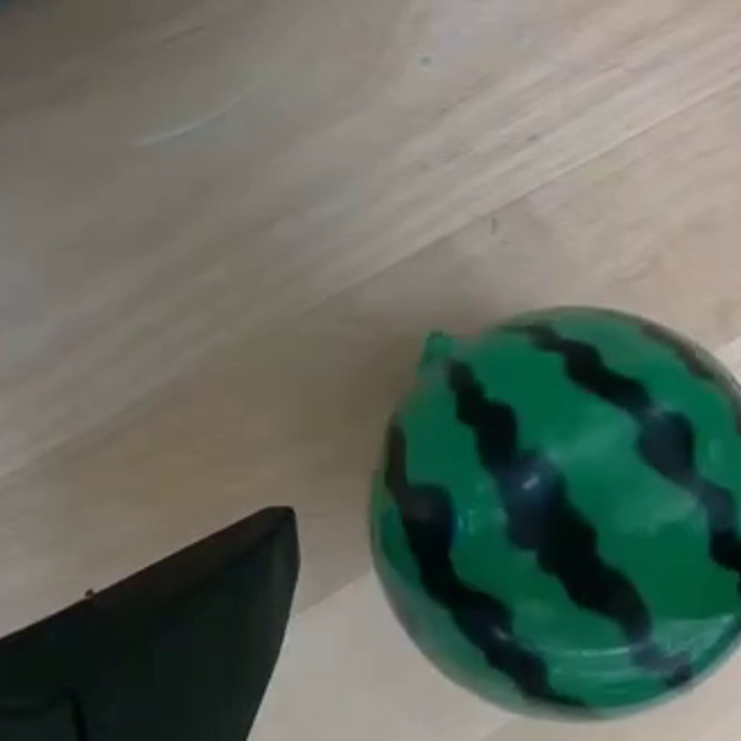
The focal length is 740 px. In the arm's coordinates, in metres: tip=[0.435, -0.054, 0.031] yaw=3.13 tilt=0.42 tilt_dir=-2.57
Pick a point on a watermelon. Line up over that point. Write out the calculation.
Watermelon: at (574, 509)
Spot straight below the gripper: (553, 534)
Error right in the image: about -0.007 m (measured parallel to the ground, though from here the point appears right of the landing spot)
Error up in the image: about 0.009 m
Image right, in the arm's axes = (cos(yaw), sin(yaw)) = (cos(3.13), sin(3.13)) = (-1.000, 0.012)
Image up, in the arm's axes = (-sin(yaw), cos(yaw)) = (-0.012, -1.000)
Move = error right * image right + error up * image up = -0.007 * (-1.000, 0.012) + 0.009 * (-0.012, -1.000) = (0.007, -0.009) m
New position = tip + move = (0.435, -0.054) + (0.007, -0.009) = (0.442, -0.063) m
Distance to move = sqrt(0.007^2 + (-0.009)^2) = 0.011 m
Lined up before the move (within 0.02 m)? 0.011 < 0.02, so yes
